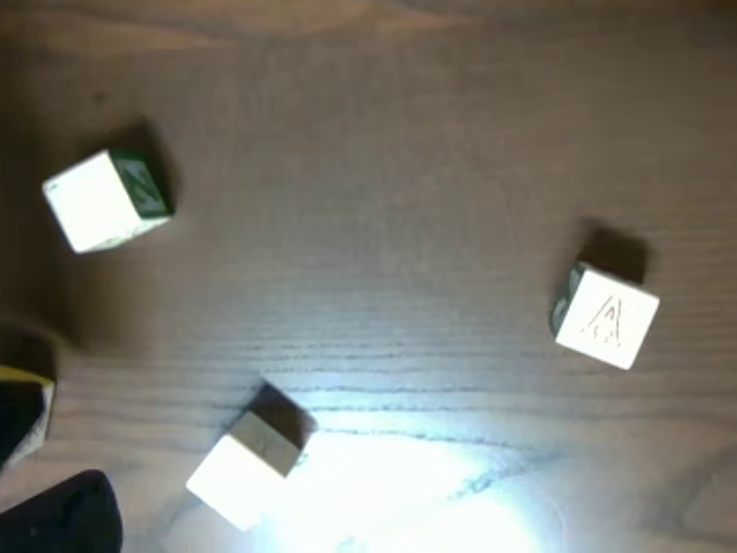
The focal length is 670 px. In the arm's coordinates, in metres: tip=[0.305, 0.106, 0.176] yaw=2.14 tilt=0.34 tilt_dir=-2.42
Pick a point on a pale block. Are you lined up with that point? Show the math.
Pale block: at (237, 482)
Going straight down, the gripper lands at: (458, 325)
Gap right in the image ≈ -0.087 m
Gap up in the image ≈ -0.060 m
Image right, in the arm's axes = (cos(yaw), sin(yaw)) = (cos(2.14), sin(2.14)) = (-0.539, 0.842)
Image up, in the arm's axes = (-sin(yaw), cos(yaw)) = (-0.842, -0.539)
Move = gap right · image right + gap up · image up = -0.087 · (-0.539, 0.842) + (-0.060) · (-0.842, -0.539) = (0.097, -0.041) m
Target = tip + move = (0.305, 0.106) + (0.097, -0.041) = (0.402, 0.065) m
Distance to move = √(0.097² + (-0.041)²) = 0.105 m
Lined up (within 0.02 m)? 0.105 ≥ 0.02, so no
